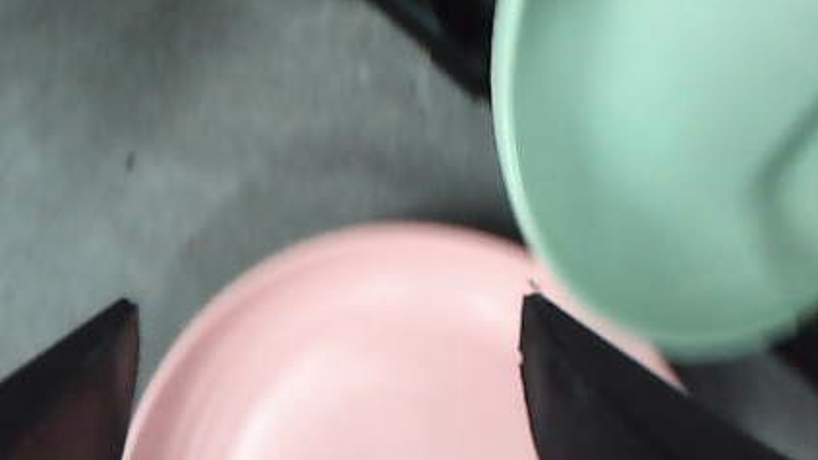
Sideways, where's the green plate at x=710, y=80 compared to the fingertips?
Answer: 11.6 centimetres to the right to line up with the green plate at x=710, y=80.
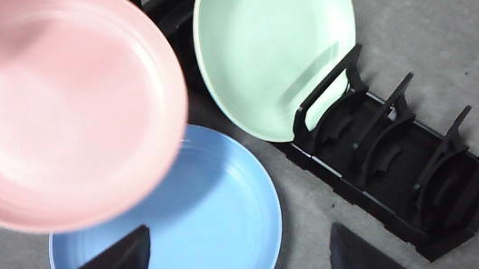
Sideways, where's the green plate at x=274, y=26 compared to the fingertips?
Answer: 3.5 centimetres to the right to line up with the green plate at x=274, y=26.
